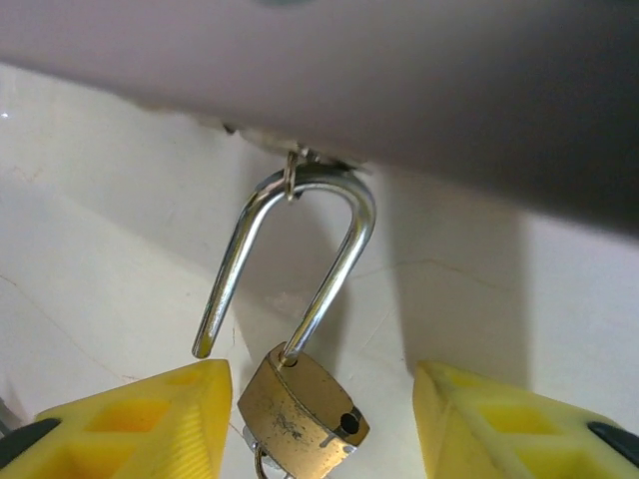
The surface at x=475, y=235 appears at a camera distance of 9 centimeters.
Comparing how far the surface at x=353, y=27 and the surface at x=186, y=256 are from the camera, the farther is the surface at x=186, y=256.
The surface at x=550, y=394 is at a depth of 8 centimeters.
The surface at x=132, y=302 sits 14 centimeters from the camera.
